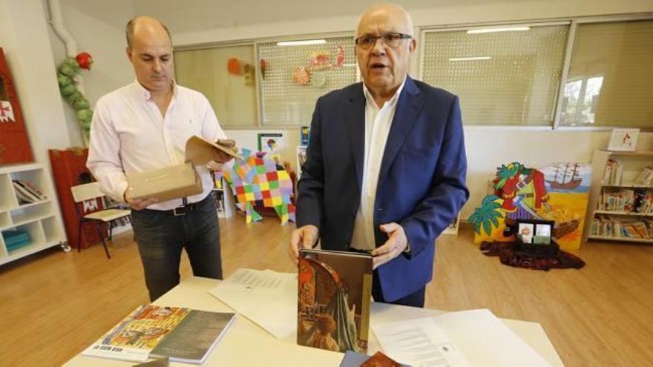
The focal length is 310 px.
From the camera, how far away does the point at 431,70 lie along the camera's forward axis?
354 cm

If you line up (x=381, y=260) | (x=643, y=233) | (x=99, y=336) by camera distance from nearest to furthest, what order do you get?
(x=381, y=260), (x=99, y=336), (x=643, y=233)

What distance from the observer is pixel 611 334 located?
1.87 metres

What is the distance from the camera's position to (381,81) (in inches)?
37.3

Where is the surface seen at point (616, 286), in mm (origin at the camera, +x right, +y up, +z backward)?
(2226, -792, -2387)

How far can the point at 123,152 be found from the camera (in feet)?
4.19

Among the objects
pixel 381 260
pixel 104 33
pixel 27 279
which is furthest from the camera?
pixel 104 33

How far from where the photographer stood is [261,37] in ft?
12.7

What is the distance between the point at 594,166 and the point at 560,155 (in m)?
0.31

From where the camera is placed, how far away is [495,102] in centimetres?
346

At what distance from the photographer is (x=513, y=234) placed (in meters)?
3.11

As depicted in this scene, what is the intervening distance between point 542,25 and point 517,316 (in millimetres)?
2932

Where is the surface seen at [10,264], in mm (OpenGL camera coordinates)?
(-2902, -743, -2855)

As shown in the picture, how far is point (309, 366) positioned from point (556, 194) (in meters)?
3.25

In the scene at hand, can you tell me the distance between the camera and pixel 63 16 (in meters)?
3.38

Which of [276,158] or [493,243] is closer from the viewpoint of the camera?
[493,243]

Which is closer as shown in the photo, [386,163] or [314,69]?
[386,163]

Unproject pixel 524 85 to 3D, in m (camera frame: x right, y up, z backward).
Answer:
(2.14, 1.06, -3.36)

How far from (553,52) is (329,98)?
11.1ft

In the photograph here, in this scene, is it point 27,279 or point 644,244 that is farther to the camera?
point 644,244

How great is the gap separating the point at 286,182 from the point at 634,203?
363 centimetres

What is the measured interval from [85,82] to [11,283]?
2277mm

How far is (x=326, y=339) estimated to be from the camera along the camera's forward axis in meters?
0.79
